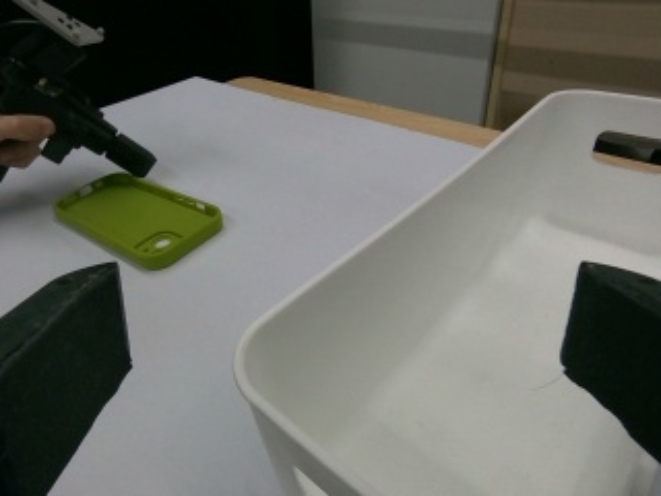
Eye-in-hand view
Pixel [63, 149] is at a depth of 14.9in.
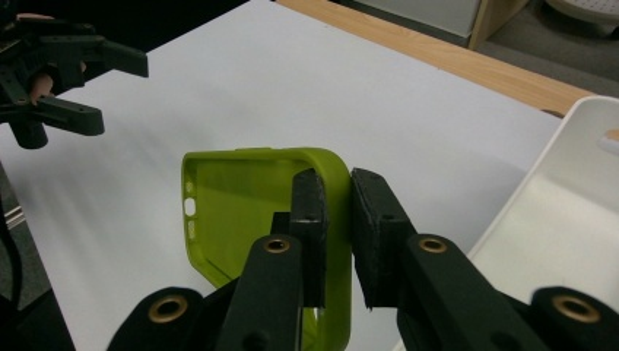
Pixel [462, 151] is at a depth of 13.4in.
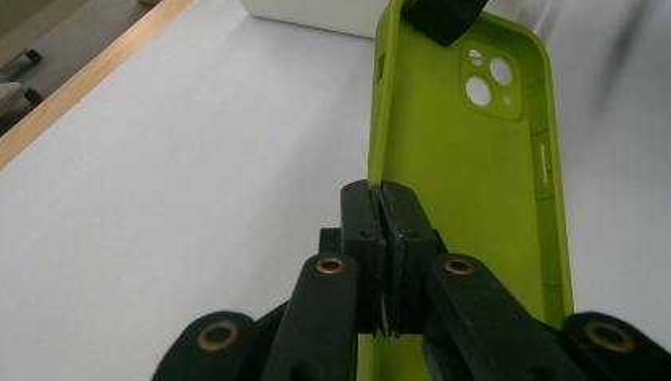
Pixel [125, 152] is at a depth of 12.0in.
